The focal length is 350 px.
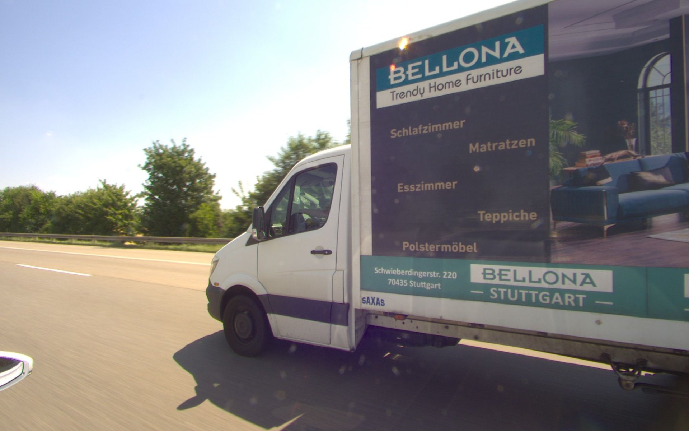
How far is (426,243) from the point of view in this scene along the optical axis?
2966 mm

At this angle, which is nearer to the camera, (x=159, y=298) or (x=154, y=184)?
(x=159, y=298)

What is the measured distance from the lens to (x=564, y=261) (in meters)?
2.30

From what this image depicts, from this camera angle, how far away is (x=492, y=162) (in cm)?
253

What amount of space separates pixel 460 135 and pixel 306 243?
5.99 feet

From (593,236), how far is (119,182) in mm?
40741

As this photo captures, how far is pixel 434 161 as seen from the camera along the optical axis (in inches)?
113

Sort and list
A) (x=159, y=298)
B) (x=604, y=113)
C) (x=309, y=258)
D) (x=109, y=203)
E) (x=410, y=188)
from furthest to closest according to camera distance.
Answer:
(x=109, y=203), (x=159, y=298), (x=309, y=258), (x=410, y=188), (x=604, y=113)

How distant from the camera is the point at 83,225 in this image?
35.0 meters

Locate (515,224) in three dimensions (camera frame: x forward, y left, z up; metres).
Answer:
(2.46, -1.19, -0.01)

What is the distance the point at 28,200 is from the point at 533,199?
56.7 m

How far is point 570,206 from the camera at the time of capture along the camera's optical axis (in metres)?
2.30

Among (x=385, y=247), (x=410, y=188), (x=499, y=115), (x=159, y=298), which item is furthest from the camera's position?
(x=159, y=298)

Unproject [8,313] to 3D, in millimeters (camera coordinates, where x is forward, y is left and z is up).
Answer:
(6081, 5812, -1519)

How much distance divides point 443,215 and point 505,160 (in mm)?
576

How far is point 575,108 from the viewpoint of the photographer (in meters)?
2.28

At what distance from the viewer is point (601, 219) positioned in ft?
7.29

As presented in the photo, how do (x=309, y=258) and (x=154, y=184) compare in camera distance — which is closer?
(x=309, y=258)

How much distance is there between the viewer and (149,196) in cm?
2783

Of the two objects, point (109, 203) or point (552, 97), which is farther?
point (109, 203)

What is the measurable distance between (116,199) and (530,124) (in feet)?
125

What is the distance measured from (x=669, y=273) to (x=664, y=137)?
0.76 meters

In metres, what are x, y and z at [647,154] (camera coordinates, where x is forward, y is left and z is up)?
(2.11, -1.81, 0.39)
